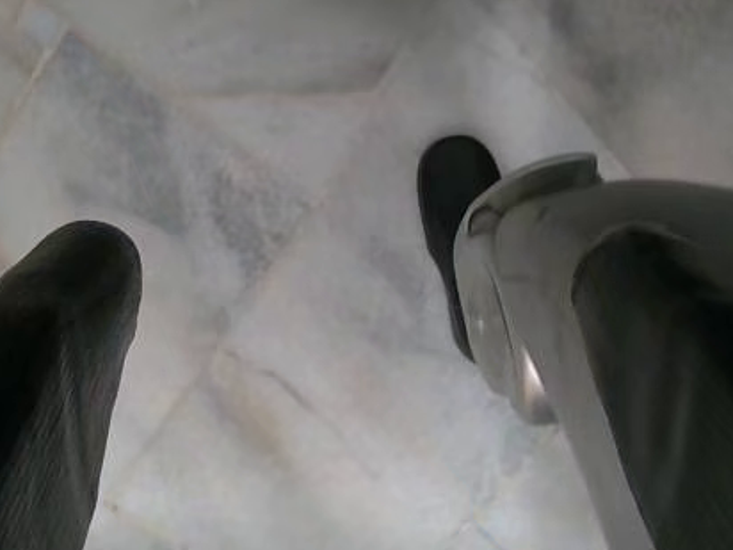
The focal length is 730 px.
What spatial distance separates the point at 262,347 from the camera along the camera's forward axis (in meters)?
0.63

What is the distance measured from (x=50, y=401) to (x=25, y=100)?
1.992 feet

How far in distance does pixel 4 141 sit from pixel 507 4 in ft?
1.43

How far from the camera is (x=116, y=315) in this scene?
0.09 metres

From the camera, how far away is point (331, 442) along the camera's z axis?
25.47 inches

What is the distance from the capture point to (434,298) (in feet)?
2.03

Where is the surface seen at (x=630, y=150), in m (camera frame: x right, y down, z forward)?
(0.209, -0.100, 0.590)

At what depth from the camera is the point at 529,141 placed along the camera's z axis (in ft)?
1.94

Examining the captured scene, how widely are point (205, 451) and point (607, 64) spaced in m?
0.47

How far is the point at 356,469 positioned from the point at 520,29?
394 millimetres

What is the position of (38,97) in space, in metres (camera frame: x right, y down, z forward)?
(-0.279, -0.151, 0.590)

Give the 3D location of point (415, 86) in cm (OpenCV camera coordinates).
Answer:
(3.9, -15.3, 58.4)

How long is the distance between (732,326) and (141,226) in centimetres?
58.7

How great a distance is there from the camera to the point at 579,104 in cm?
58.4

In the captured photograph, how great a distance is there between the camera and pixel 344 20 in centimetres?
57.5

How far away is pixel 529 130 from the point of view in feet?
1.93

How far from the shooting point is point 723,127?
1.920ft

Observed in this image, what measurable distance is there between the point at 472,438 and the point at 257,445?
18.8cm
